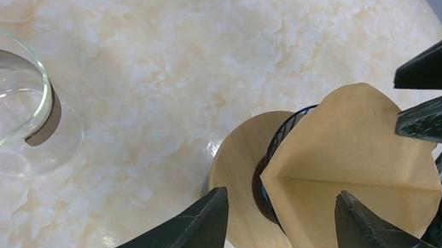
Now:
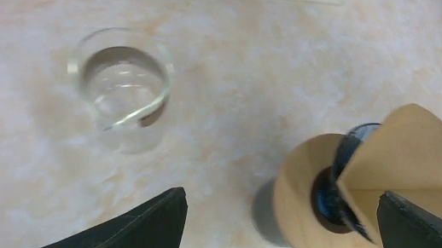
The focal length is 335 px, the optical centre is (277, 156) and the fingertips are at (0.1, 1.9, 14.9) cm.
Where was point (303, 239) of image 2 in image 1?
[251, 241]
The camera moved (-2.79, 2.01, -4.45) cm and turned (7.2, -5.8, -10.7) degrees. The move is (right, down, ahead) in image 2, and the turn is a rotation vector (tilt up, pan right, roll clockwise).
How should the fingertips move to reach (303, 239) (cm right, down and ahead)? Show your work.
Match in image 1: (251, 241)
Lens distortion: small
With the camera's turn undone = (251, 241) rotated by (-7.2, 5.8, 10.7) degrees = (265, 283)
Shift in y = 283 - 239 = 44 px
Pixels from centre = 283 - 156 = 127 px
Depth = (focal length × move down - pixels from centre × move ahead) / shift = (335 × 2.01 - 127 × (-4.45)) / 44 = (673.35 - (-565.15)) / 44 = 1238.5 / 44 = 28.1 cm
Right of the camera = (x - centre x) × depth / focal length = (303 - 277) × 28.1 / 335 = 2.2 cm
Down from the camera = (y - centre y) × depth / focal length = (239 - 156) × 28.1 / 335 = 7.0 cm
Offset = (right, down, depth) - fingertips = (2.2, 7.0, 28.1) - (0.1, 1.9, 14.9) = (2.1, 5.1, 13.2) cm
If I closed now, would that point be between the fingertips? no
